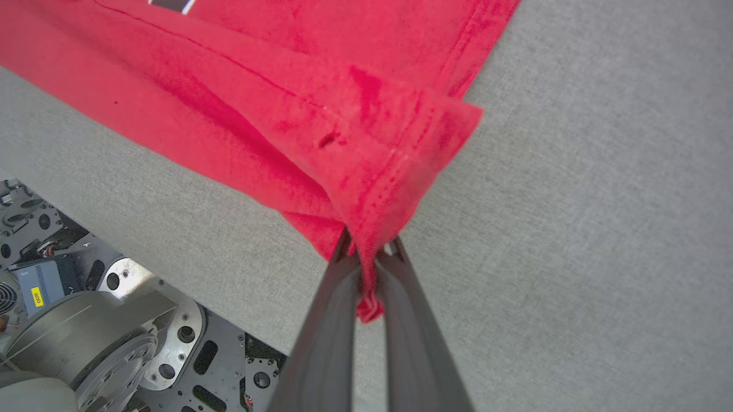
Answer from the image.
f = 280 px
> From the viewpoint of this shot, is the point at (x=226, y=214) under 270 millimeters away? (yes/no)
Yes.
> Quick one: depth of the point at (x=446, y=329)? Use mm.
167 millimeters.
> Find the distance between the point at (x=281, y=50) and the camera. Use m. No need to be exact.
0.15 meters.
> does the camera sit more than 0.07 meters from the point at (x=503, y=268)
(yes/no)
Yes.
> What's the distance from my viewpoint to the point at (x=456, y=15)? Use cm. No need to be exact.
14 centimeters.
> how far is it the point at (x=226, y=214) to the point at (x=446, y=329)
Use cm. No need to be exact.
15 centimeters.
